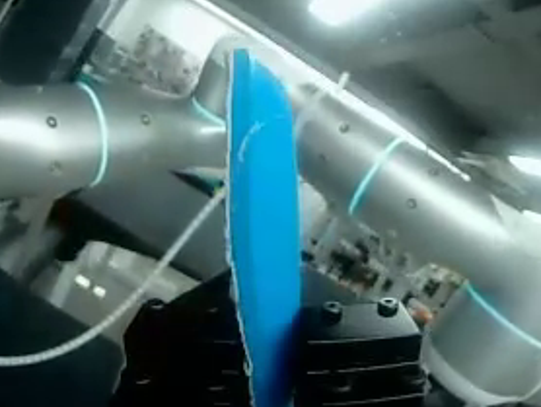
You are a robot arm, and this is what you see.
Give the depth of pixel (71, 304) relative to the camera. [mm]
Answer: Around 1154mm
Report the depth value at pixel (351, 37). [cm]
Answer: Around 481.8cm
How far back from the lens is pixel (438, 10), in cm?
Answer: Around 321.0cm
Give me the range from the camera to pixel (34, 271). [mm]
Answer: Around 1240mm
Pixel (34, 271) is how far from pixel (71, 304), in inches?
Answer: Around 8.7in
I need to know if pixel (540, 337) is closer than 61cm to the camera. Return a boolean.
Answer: True
